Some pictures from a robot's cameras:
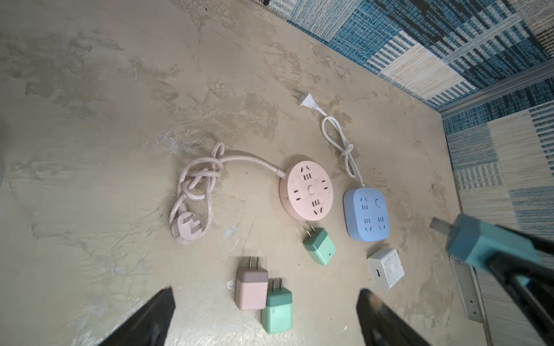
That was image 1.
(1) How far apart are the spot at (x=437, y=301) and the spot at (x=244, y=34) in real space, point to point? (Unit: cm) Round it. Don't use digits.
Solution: Seventy-three centimetres.
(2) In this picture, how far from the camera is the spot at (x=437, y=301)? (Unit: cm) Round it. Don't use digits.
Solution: Forty-seven centimetres.
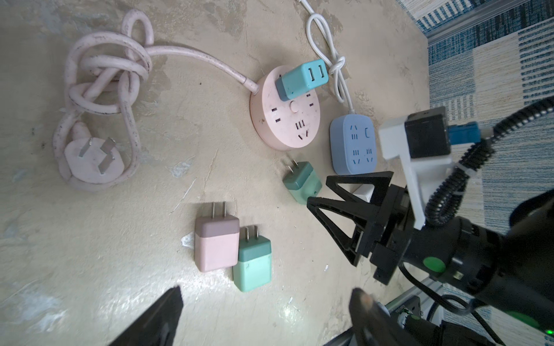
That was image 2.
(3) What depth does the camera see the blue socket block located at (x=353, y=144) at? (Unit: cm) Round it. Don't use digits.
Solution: Thirty-two centimetres.
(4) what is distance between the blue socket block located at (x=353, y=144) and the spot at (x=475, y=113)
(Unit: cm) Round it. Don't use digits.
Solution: Fifty-six centimetres.
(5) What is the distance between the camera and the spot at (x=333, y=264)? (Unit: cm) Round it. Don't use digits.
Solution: Thirty-two centimetres.
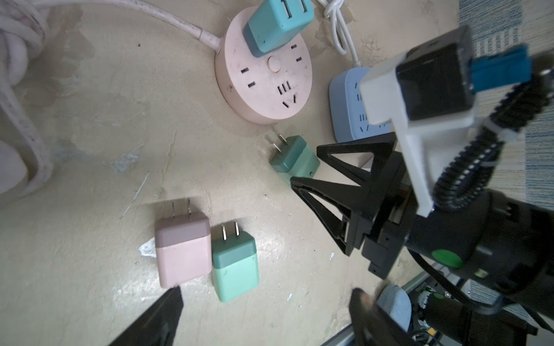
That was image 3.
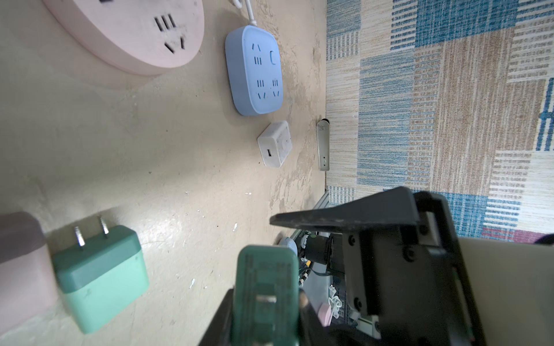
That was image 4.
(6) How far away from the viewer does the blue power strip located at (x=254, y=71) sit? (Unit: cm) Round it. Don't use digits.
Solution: Twenty-four centimetres.
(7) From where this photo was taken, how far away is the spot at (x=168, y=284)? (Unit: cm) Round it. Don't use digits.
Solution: Nineteen centimetres.
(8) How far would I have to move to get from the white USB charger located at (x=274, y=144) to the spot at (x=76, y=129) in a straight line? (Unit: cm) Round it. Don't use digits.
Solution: Twenty-two centimetres.
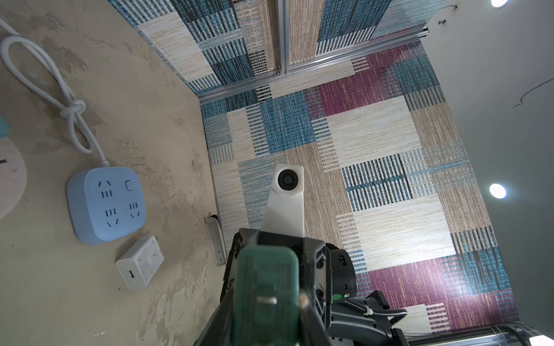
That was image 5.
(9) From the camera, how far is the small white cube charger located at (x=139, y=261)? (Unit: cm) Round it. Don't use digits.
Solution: Thirty centimetres.
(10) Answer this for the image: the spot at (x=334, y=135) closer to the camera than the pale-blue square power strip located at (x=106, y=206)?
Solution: Nope.
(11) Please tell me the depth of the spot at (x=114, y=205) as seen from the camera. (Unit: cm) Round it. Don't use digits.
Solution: Twenty-eight centimetres.
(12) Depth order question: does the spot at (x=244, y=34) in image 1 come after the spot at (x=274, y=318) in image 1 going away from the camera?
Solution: Yep.
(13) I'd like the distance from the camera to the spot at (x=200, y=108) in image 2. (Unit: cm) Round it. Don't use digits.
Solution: Twenty-one centimetres.
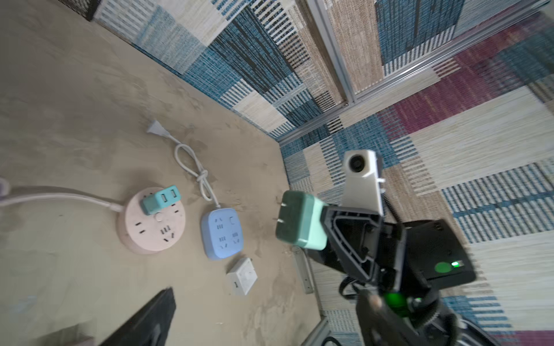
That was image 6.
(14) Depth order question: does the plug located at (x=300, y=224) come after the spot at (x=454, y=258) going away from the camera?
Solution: Nope.
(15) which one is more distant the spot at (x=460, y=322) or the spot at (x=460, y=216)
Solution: The spot at (x=460, y=216).
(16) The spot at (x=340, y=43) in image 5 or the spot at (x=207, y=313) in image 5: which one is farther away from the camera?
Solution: The spot at (x=340, y=43) in image 5.
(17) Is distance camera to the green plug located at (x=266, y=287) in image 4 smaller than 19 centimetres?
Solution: Yep.
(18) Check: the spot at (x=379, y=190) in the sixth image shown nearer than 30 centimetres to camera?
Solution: Yep.
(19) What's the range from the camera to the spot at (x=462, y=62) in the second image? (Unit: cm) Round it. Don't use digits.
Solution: Sixty-one centimetres.
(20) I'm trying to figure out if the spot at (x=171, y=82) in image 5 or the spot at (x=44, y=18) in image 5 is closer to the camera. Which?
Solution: The spot at (x=44, y=18) in image 5.
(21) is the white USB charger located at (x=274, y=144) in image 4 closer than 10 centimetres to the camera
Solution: Nope.
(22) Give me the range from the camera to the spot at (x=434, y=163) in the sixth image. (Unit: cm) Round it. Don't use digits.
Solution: Sixty-five centimetres.
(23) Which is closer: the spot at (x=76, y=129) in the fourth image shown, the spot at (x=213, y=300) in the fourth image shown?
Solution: The spot at (x=76, y=129) in the fourth image shown.
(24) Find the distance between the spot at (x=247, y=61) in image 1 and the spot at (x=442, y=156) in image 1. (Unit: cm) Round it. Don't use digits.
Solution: Seventy-one centimetres.
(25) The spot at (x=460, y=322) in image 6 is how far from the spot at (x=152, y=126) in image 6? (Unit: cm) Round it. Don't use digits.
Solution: Fifty-five centimetres.
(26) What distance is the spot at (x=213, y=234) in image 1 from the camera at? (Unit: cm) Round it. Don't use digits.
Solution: Twenty-eight centimetres.
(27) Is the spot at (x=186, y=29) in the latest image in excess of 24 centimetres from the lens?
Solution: Yep.
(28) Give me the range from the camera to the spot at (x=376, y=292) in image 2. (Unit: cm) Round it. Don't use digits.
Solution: Thirty-nine centimetres.
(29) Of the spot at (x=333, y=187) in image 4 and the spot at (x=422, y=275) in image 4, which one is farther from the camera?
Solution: The spot at (x=333, y=187) in image 4.
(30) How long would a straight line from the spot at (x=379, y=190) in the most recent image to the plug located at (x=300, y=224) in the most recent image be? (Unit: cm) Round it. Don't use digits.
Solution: Fourteen centimetres.
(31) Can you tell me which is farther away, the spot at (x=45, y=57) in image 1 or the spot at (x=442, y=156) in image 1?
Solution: The spot at (x=442, y=156) in image 1.
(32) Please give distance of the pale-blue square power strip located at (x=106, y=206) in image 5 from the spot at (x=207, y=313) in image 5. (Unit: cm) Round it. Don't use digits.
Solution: Forty-one centimetres.
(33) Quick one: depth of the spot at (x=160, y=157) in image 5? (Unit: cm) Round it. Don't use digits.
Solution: Forty-six centimetres.
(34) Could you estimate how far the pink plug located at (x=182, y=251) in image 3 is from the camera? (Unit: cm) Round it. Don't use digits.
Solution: Fifteen centimetres.
